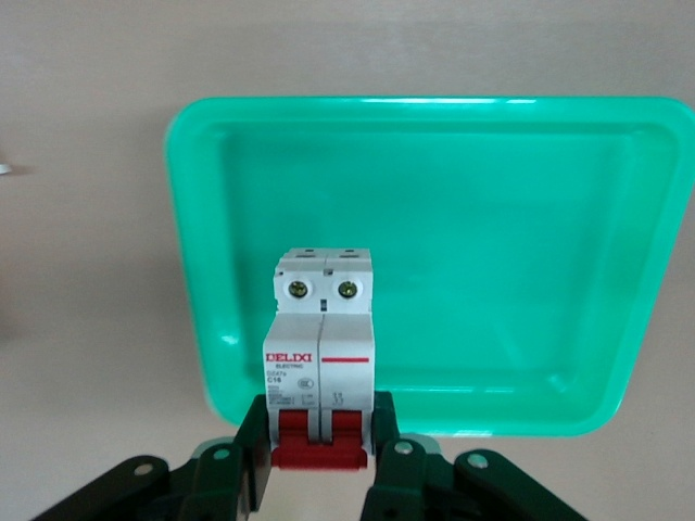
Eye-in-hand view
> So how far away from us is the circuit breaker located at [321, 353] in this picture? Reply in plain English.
About 13.6 centimeters from the camera.
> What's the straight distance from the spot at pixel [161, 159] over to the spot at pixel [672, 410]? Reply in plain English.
Best guess: 47.2 centimeters.
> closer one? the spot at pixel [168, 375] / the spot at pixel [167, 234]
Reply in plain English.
The spot at pixel [167, 234] is closer.
